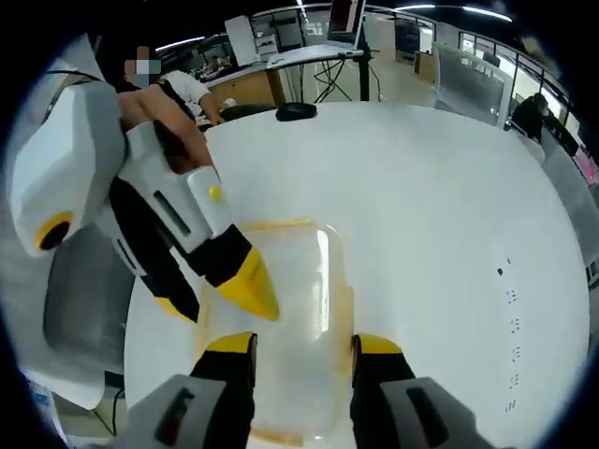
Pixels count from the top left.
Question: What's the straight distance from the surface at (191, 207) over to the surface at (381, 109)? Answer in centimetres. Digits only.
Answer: 53

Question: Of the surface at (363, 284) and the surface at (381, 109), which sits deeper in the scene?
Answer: surface at (381, 109)

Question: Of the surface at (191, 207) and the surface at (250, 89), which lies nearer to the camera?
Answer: surface at (191, 207)

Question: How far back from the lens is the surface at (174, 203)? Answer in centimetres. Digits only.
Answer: 7

